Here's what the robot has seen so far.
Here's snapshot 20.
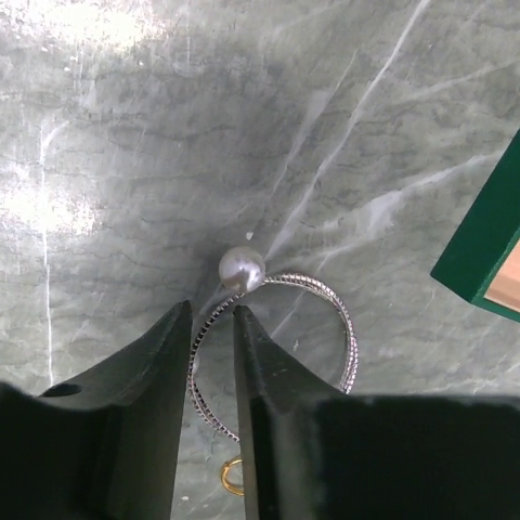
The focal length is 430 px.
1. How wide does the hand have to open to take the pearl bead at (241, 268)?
0.6 inches
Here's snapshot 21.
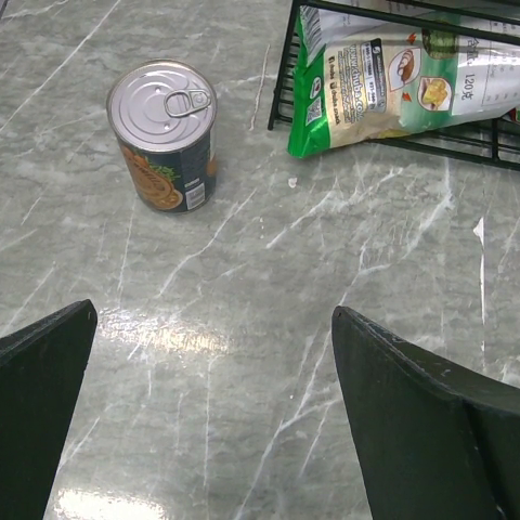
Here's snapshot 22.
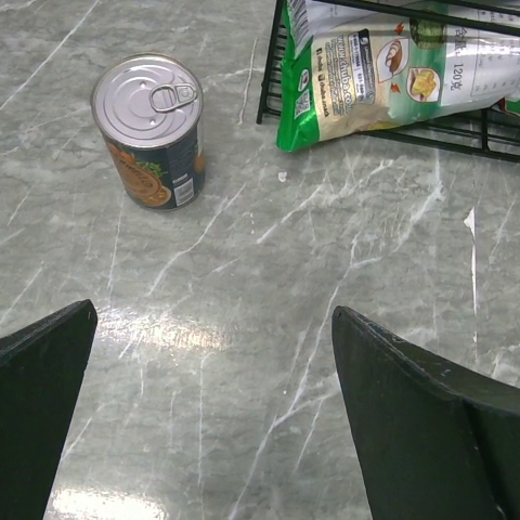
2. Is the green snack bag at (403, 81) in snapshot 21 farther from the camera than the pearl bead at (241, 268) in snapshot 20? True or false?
true
